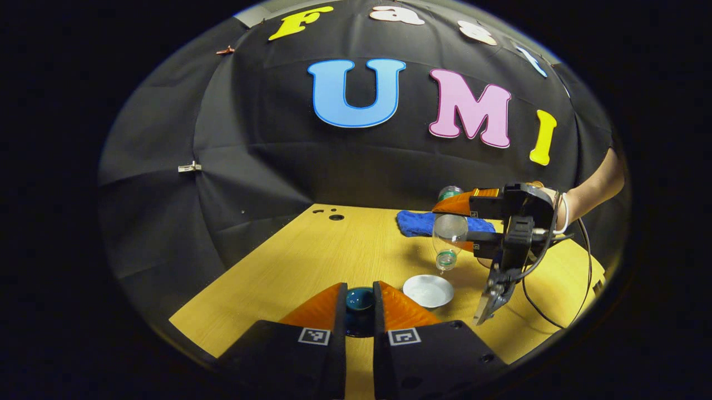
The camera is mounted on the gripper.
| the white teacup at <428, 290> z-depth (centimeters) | 24 |
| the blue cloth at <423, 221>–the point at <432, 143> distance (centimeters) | 31 |
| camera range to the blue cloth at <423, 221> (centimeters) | 54 |
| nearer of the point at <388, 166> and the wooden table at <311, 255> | wooden table at <311, 255> |
